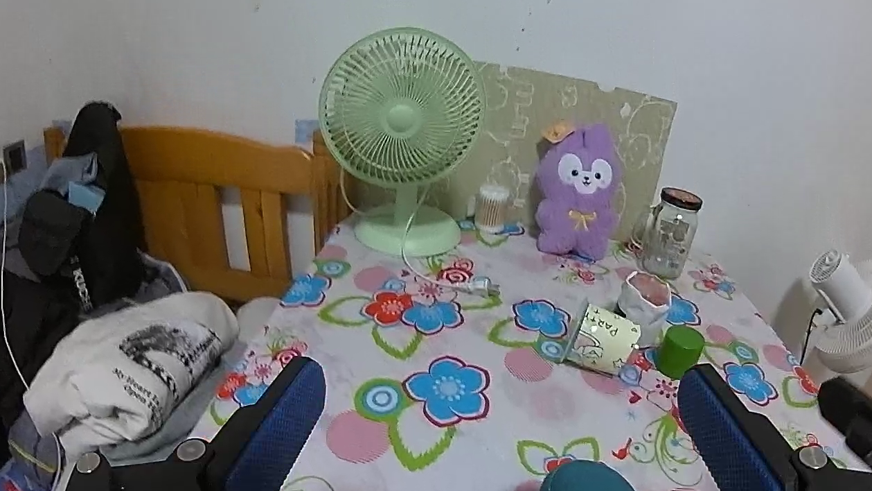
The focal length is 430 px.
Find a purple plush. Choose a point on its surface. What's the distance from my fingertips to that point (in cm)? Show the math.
Where the fingertips would meet: pixel (497, 349), depth ≈ 13.1 cm
Purple plush: pixel (581, 168), depth ≈ 68.4 cm
Ahead = object depth - fingertip depth = 68.4 - 13.1 = 55.3 cm
Right of the fingertips ≈ 13.6 cm
Down from the fingertips ≈ -14.8 cm
Total distance = √(ahead² + right² + down²) = √(55.3² + 13.6² + (-14.8)²) = 58.8 cm
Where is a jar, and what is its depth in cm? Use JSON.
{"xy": [673, 221], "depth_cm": 65.7}
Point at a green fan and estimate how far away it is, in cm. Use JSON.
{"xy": [399, 109], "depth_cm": 49.4}
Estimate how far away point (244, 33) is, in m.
0.626
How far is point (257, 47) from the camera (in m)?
0.641
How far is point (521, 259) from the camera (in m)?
0.679
